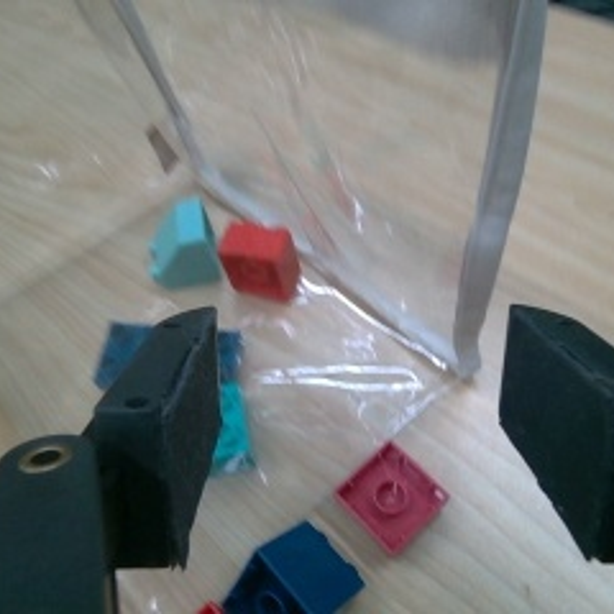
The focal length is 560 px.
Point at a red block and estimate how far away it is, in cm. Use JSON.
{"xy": [392, 497], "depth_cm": 21.4}
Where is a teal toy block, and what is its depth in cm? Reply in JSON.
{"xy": [185, 267], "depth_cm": 27.7}
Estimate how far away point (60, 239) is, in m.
0.319
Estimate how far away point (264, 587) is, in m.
0.188
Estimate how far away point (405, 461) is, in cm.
21.9
